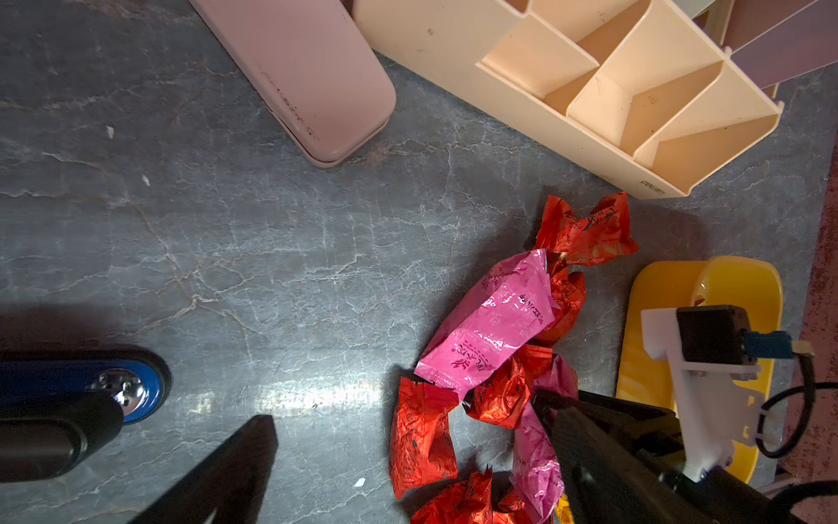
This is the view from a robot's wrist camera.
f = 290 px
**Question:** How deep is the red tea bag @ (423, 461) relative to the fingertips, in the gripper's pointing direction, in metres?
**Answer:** ~0.068 metres

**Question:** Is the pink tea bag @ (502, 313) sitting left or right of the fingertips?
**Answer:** right

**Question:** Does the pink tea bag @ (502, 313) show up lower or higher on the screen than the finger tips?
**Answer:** higher

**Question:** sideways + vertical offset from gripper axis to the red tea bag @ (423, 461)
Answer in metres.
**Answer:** 0.006 metres right / 0.134 metres down

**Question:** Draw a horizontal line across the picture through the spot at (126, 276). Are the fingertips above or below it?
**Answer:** below

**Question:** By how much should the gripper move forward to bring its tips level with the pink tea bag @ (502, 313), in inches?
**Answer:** ~4.5 inches

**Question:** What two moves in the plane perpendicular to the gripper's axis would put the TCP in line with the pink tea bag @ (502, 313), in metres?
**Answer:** 0.064 metres right / 0.043 metres down

